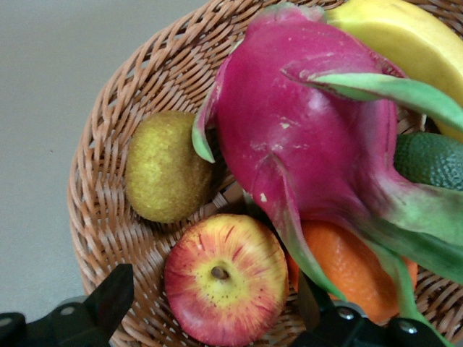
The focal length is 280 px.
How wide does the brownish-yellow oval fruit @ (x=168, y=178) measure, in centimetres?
That'd be about 4.9 cm.
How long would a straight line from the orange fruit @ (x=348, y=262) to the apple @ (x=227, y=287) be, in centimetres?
~6.4 cm
